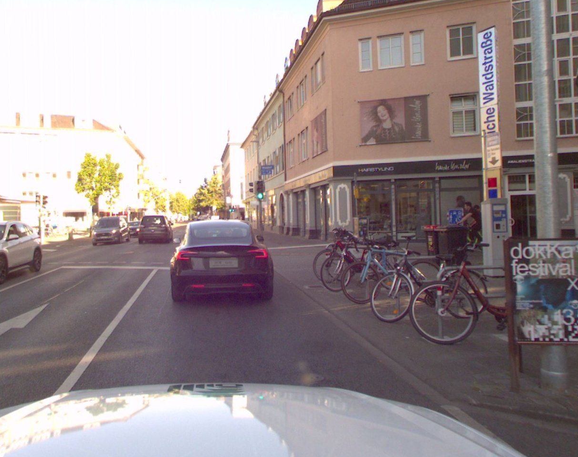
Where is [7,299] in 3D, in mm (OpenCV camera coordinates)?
(-5581, 1397, 8305)

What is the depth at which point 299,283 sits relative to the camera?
408 inches

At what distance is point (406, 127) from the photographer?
2291cm

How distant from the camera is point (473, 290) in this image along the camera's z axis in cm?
588

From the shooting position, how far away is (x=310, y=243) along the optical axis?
2365 centimetres

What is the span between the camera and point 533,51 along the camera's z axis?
172 inches

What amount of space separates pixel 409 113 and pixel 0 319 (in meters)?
20.2

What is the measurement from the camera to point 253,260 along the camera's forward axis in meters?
7.53

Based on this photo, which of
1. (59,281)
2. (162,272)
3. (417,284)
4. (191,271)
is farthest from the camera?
(162,272)

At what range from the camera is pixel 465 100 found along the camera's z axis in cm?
2270

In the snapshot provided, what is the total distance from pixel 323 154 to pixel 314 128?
7.66ft

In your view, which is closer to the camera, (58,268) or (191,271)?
(191,271)

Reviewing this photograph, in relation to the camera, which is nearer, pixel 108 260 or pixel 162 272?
pixel 162 272

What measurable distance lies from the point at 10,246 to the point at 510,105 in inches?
820

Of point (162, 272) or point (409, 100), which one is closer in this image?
point (162, 272)

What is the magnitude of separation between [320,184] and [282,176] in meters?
11.0

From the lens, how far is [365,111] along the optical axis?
23137 millimetres

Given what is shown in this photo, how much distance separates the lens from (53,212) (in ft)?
199

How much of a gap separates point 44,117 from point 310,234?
61.9m

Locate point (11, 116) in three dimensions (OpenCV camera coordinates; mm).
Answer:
(-45688, -18109, 67836)

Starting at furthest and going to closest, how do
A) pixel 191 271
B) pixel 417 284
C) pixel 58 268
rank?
pixel 58 268
pixel 191 271
pixel 417 284

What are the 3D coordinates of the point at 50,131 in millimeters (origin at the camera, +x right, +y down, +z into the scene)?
(-39557, -15797, 69618)

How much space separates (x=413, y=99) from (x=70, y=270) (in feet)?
56.3
